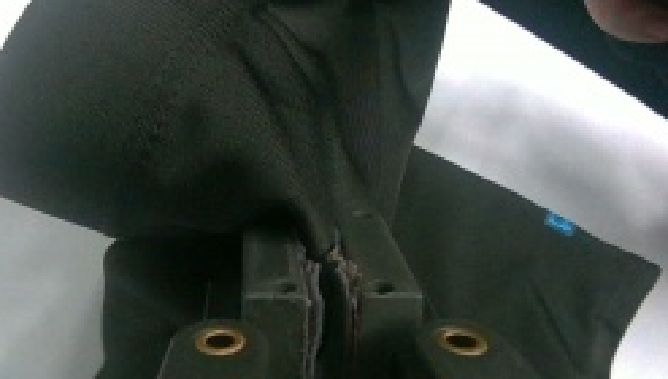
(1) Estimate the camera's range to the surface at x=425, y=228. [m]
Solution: It's roughly 0.247 meters from the lens.
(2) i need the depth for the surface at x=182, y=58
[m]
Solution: Estimated at 0.101 meters.
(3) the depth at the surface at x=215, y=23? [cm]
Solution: About 11.0 centimeters.
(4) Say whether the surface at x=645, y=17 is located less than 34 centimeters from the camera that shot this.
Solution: Yes
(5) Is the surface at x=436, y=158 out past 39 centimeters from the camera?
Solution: No
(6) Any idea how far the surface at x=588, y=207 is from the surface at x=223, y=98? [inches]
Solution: approx 10.4 inches
